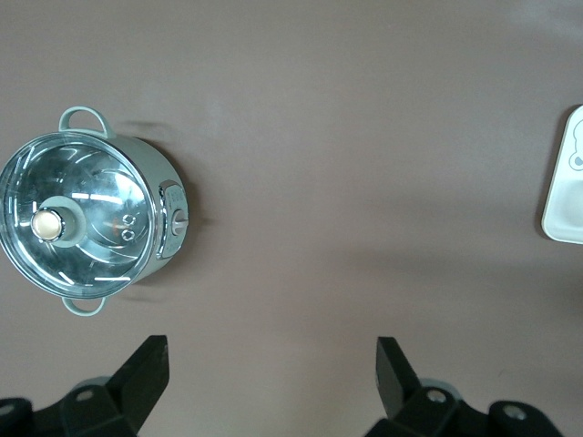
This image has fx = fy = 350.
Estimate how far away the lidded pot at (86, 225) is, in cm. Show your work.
Actual size ~ 26.8 cm
Edges: (17, 269), (159, 151)
Size in pixels = sqrt((159 - 17)**2 + (269 - 151)**2) = 185 px
Distance from the camera = focal length * actual size / size in pixels = 350 * 26.8 / 185 = 50.7 cm
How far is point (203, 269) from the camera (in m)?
0.64
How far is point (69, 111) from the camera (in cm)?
49.1
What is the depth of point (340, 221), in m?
0.61
